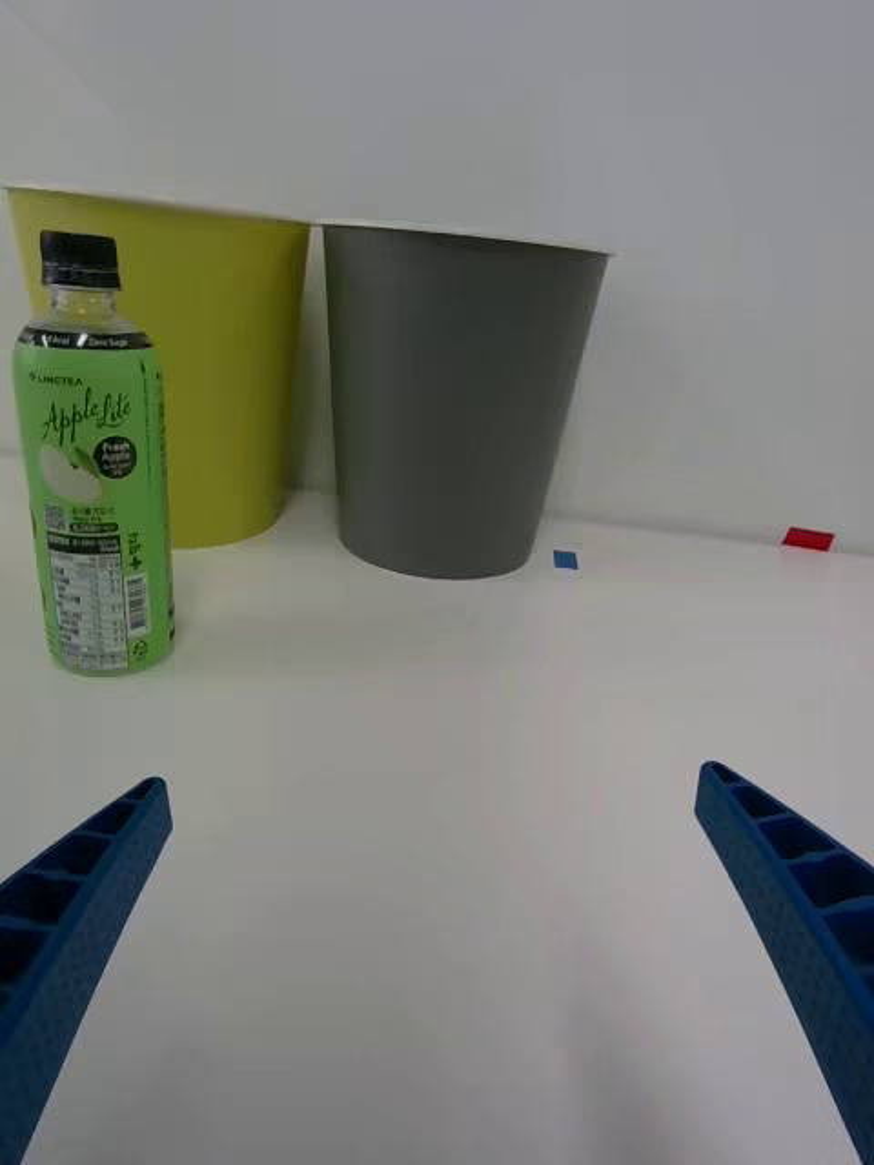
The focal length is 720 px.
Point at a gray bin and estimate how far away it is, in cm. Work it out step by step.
Position in the image: (454, 394)
Edge pixels: (431, 575), (466, 234)
Size in pixels = √((466 - 431)² + (575 - 234)²) = 343 px
Real size ≈ 22.6 cm
Depth = focal length · real size / size in pixels = 720 · 22.6 / 343 = 47.4 cm
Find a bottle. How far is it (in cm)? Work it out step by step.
Position in the image: (90, 403)
Edge pixels: (70, 234), (123, 671)
Size in pixels = √((123 - 70)² + (671 - 234)²) = 440 px
Real size ≈ 20.2 cm
Depth = focal length · real size / size in pixels = 720 · 20.2 / 440 = 33.1 cm
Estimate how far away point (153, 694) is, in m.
0.36
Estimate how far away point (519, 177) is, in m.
0.55
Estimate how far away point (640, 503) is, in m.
0.67
